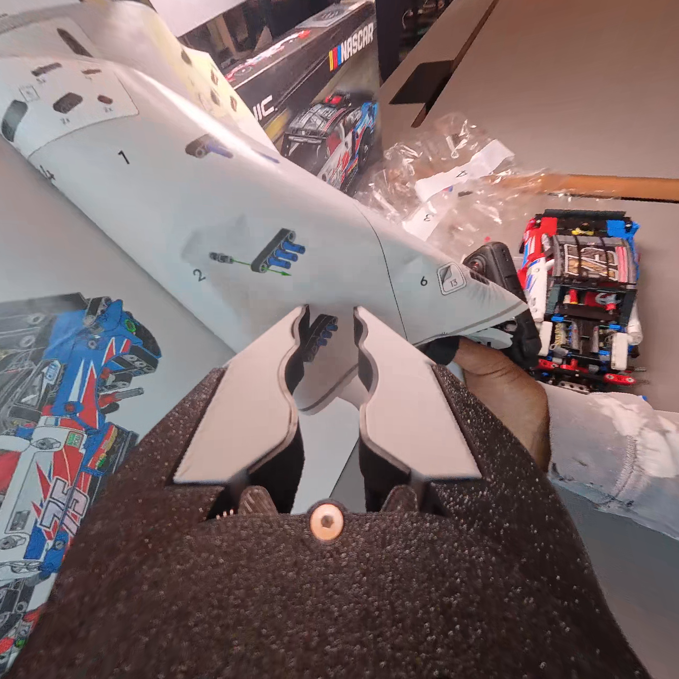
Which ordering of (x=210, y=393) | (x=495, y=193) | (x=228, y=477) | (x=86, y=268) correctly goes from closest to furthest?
(x=228, y=477), (x=210, y=393), (x=86, y=268), (x=495, y=193)

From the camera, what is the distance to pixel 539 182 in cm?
44.0

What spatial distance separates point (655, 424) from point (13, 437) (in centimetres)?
35.2

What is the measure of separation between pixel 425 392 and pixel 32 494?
16.9 cm

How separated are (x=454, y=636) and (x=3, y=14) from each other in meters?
0.221

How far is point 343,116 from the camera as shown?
0.409 m

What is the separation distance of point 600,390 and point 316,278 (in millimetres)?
328

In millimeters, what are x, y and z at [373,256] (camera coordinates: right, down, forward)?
(17, -43, 147)

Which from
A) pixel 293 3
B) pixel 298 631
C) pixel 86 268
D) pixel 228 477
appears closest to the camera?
pixel 298 631

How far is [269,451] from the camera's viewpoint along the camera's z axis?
0.068 metres

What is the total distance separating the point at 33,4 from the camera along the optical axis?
0.358 ft

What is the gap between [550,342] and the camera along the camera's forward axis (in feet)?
1.031

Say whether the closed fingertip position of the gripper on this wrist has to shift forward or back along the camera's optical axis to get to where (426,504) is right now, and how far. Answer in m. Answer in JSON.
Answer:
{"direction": "back", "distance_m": 0.095}

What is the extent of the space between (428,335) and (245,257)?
0.109 m

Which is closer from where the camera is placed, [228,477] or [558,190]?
[228,477]

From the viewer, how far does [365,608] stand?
0.042 meters

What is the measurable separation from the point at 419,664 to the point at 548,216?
50.2 cm

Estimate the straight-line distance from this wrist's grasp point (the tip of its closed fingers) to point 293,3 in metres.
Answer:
0.429

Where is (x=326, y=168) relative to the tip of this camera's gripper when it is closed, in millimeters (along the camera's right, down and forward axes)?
(-19, -244, 277)

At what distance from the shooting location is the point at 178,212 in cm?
13.0

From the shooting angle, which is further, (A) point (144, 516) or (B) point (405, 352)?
(B) point (405, 352)

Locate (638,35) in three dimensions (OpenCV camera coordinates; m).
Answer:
(0.686, -0.698, 0.654)

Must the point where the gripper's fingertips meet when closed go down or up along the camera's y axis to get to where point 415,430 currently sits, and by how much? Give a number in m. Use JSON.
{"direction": "down", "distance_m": 0.038}

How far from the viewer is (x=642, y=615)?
0.222 meters

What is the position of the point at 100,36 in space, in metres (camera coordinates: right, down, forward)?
(-0.102, -0.129, 0.122)

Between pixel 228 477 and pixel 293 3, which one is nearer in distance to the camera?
pixel 228 477

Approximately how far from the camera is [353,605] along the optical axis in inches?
1.66
